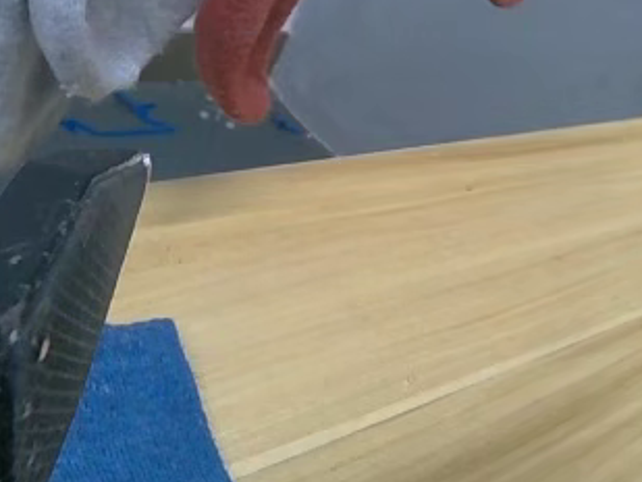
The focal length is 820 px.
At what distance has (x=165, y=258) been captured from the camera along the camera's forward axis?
27.1 cm

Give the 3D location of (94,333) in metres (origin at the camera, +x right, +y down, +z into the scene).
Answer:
(-0.023, 0.009, 0.086)

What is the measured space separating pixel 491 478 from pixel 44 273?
218mm

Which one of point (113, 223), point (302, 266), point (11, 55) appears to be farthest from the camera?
point (302, 266)

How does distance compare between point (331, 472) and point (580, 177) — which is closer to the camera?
point (331, 472)

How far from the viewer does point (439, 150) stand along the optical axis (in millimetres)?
352

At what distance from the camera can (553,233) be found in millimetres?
343

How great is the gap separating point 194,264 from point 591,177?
20.1 centimetres

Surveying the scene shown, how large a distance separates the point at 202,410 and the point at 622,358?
0.542ft

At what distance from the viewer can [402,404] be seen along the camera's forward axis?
266 millimetres

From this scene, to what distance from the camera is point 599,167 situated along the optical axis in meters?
0.39

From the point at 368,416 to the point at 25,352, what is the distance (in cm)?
20.3

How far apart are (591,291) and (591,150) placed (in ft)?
0.31

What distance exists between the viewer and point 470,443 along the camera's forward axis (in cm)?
26.6

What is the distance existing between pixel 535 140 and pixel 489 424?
6.30 inches

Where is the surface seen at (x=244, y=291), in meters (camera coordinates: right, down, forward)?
(-0.025, 0.017, 0.273)

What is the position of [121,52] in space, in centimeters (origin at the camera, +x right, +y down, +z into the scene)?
(-5.3, -5.0, 21.9)

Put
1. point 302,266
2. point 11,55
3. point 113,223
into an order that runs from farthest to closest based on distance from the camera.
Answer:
point 302,266 → point 11,55 → point 113,223

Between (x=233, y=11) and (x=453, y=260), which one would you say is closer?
(x=233, y=11)

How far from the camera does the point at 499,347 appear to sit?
0.29 m

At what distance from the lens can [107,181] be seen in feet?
0.28

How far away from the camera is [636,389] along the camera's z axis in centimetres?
30.2
